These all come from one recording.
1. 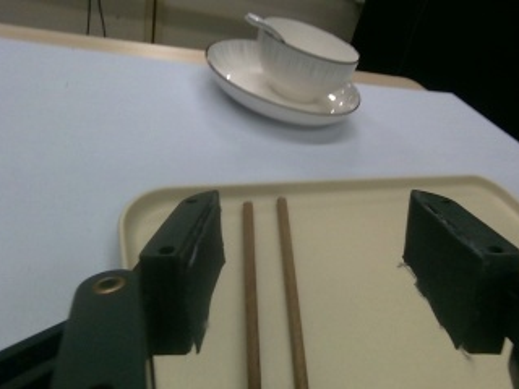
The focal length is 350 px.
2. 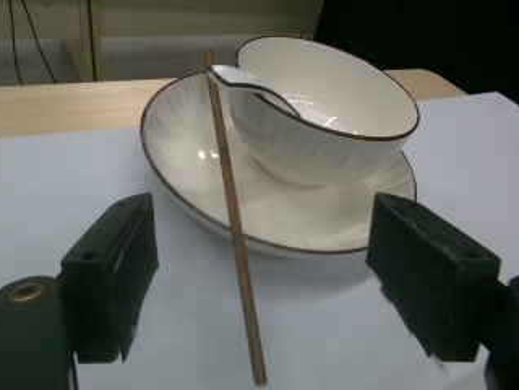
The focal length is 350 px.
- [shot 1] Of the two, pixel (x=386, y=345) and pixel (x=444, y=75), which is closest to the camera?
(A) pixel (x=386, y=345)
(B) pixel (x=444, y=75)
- (A)
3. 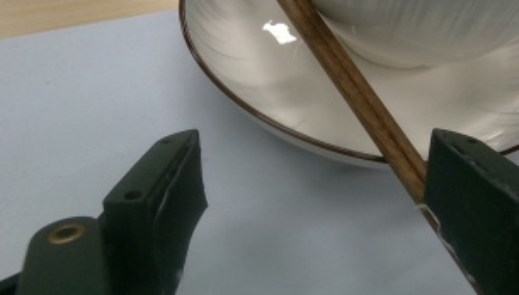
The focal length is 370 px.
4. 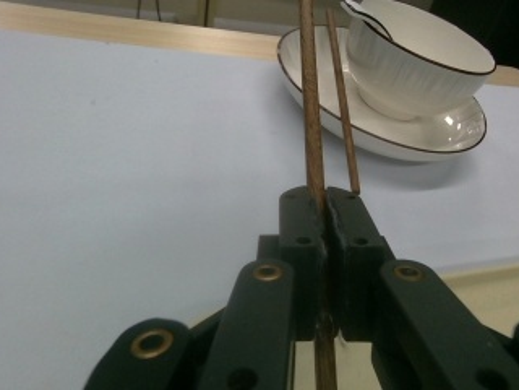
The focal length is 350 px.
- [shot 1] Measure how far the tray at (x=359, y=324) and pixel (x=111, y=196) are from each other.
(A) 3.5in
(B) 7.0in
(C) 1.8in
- (B)
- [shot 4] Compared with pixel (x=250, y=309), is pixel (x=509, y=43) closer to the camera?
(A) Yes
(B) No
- (B)
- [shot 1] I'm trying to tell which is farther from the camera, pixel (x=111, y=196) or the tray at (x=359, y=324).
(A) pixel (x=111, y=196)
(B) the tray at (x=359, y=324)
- (A)
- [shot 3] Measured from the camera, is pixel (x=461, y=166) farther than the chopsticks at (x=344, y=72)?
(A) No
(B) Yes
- (A)
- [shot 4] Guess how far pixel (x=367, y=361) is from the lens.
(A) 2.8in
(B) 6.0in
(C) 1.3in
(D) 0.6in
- (B)
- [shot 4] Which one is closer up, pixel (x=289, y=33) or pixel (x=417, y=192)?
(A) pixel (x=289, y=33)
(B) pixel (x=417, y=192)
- (B)
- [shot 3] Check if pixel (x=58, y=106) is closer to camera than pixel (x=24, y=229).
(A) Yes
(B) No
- (B)
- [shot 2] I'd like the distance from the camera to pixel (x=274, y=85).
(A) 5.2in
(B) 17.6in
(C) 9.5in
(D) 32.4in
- (C)
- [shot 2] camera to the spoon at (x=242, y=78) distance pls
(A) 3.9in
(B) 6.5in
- (B)
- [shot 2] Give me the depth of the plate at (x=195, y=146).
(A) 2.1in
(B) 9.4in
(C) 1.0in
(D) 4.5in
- (B)
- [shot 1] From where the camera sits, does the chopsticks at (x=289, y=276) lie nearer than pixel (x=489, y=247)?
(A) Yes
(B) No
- (B)
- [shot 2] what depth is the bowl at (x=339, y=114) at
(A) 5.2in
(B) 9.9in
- (B)
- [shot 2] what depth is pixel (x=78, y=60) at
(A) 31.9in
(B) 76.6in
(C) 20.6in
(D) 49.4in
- (D)
